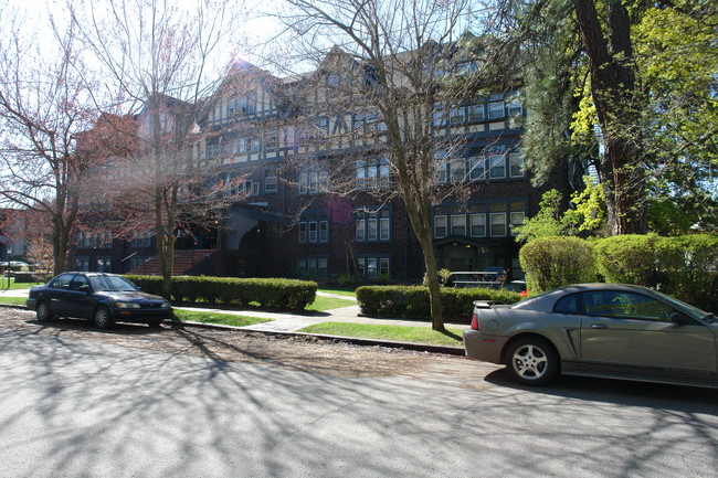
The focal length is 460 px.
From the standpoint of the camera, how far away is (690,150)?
11.2 metres

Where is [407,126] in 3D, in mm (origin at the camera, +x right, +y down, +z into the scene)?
(1101, -2582, 10539)

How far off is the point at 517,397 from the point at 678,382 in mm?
2000

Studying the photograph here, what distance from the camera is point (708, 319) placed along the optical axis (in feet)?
18.9

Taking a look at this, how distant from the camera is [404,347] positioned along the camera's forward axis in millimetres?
9758

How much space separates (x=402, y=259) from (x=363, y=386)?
842 inches

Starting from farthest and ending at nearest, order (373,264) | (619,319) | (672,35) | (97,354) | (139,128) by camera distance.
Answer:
(373,264) > (139,128) > (672,35) > (97,354) > (619,319)

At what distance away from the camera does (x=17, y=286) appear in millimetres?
27875

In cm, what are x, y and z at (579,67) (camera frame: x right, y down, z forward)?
(669, -519, 1395)

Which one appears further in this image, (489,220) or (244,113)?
(489,220)

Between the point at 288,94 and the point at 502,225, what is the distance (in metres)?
16.9

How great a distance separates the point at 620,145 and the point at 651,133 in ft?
2.63

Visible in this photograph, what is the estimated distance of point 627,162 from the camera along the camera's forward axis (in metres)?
11.0

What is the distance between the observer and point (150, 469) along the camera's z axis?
3.51 metres

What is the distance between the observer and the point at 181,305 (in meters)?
17.1

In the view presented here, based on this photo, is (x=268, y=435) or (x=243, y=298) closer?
(x=268, y=435)

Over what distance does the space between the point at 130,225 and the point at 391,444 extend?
1844 cm

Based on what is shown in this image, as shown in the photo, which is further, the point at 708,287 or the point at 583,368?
the point at 708,287

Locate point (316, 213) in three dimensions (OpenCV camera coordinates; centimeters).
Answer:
(-286, -171, 3089)

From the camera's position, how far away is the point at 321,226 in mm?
30891

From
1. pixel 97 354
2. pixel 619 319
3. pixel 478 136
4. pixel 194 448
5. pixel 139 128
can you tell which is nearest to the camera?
pixel 194 448

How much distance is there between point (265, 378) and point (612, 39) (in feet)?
37.4

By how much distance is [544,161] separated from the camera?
15.2m
